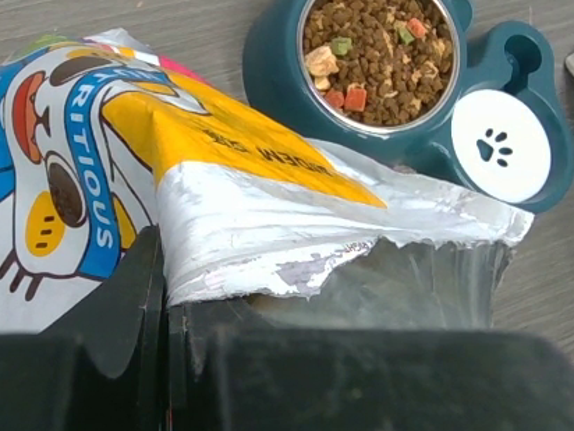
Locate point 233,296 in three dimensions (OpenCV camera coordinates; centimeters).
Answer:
(-0.9, 1.3, 10.1)

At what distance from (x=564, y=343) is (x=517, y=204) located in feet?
0.382

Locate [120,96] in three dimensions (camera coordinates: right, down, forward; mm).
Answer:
(-46, -33, 160)

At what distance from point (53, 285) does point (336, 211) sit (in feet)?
0.274

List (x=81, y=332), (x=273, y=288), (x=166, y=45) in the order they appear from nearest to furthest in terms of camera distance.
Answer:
(x=81, y=332) < (x=273, y=288) < (x=166, y=45)

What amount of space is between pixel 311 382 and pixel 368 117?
0.399 meters

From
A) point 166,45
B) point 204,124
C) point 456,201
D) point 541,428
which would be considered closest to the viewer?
point 541,428

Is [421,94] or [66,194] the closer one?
[66,194]

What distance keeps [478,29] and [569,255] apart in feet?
0.657

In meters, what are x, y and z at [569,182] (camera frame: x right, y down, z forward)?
(0.208, -0.027, 0.496)

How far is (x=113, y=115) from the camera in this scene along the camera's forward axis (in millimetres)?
159

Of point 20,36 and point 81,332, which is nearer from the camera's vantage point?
point 81,332

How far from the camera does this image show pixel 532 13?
1.869 feet

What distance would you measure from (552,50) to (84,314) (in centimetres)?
51.5

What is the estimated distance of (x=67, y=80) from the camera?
0.585ft

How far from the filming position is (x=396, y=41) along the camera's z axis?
43.6 centimetres

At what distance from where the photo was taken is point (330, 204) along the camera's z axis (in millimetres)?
141

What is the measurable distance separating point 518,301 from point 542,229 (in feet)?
0.213

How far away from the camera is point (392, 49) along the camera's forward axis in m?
0.432

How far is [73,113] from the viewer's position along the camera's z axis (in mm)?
170

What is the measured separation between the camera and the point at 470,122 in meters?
0.497

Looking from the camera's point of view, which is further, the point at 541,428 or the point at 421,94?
the point at 421,94

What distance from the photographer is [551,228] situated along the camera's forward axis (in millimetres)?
528
